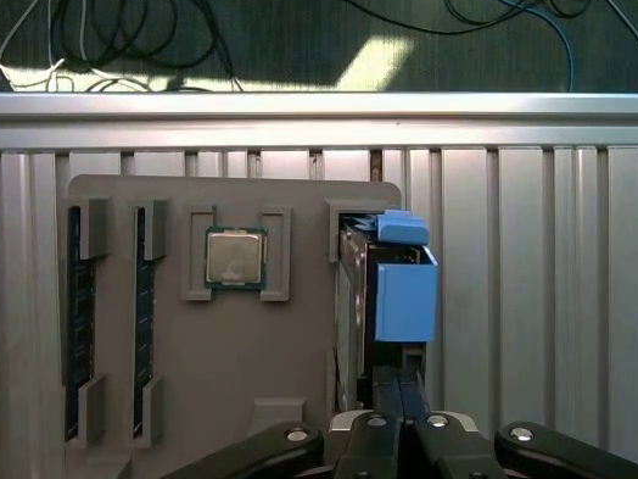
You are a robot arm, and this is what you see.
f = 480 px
the processor chip seen at x=234, y=250, width
A rough figure will do. Roughly 4 centimeters
